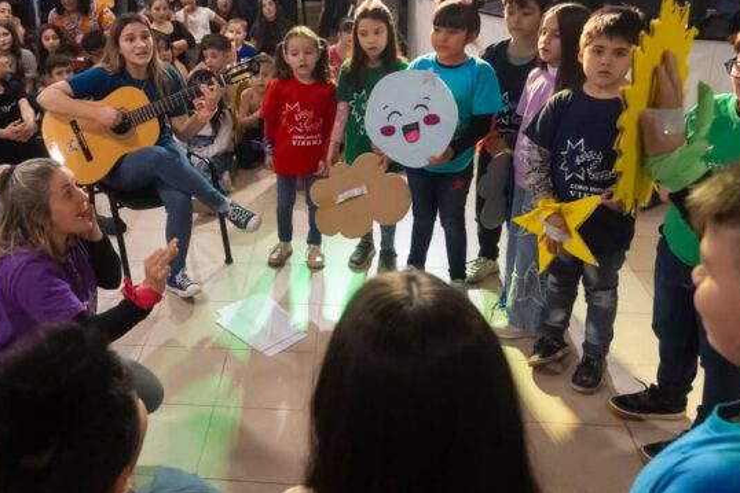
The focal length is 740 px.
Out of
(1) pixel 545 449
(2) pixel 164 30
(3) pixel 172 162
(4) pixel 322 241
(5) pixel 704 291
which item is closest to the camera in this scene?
(5) pixel 704 291

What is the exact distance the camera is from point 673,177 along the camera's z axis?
2257 millimetres

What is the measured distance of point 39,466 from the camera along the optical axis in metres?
0.92

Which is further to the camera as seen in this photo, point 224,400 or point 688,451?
point 224,400

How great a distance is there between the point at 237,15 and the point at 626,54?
5.17 m

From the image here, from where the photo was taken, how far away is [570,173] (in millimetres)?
2575

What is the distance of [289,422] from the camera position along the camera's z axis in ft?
9.13

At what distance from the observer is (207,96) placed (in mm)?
3417

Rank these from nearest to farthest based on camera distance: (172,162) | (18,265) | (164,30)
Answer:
(18,265), (172,162), (164,30)

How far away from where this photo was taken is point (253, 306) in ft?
11.5

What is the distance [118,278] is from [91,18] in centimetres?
409

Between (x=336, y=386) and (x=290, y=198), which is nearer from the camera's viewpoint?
(x=336, y=386)

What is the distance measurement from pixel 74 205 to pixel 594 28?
1.67 metres

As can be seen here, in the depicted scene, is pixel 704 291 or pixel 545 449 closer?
pixel 704 291

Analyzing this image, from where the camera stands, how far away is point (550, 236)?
259 cm

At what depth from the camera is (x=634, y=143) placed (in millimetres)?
2288

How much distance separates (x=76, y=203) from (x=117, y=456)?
3.98ft

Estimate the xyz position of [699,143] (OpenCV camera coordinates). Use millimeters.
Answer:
(885, -293, 2212)

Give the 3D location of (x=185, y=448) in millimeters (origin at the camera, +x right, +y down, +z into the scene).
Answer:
(-679, 727, 2631)

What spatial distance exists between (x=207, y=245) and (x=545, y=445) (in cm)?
215

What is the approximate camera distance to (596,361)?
299 centimetres

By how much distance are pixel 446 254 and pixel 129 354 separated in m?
1.61

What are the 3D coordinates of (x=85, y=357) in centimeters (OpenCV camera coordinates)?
(-41, 16, 102)
